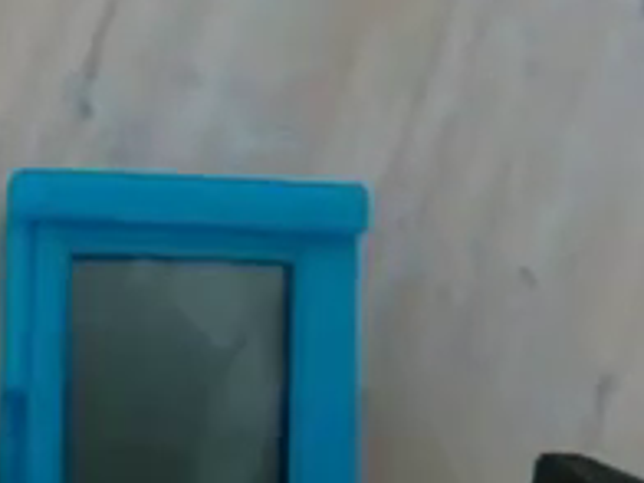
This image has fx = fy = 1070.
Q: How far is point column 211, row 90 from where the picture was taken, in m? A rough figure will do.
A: 0.10 m
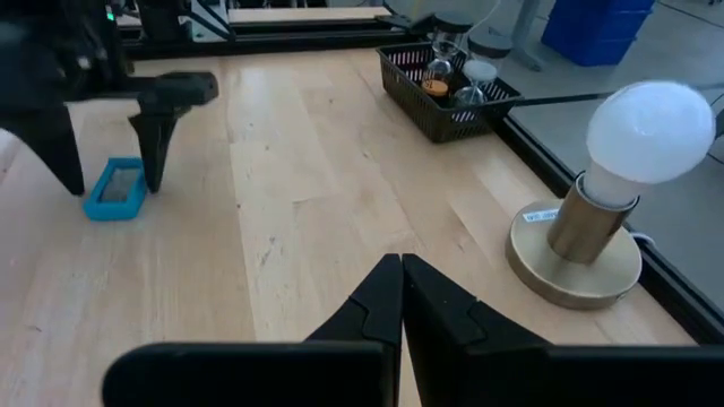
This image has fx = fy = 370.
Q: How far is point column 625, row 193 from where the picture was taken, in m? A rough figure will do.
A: 0.23 m
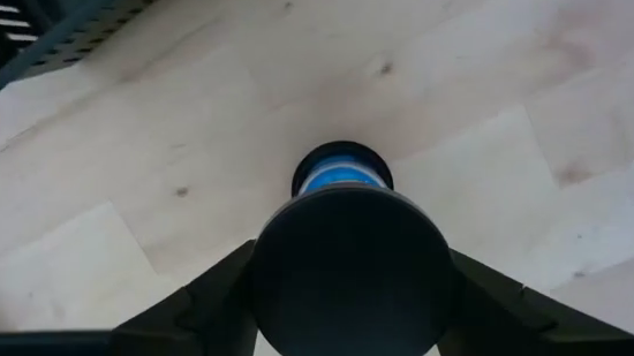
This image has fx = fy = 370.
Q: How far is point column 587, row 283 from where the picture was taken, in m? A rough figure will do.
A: 0.19 m
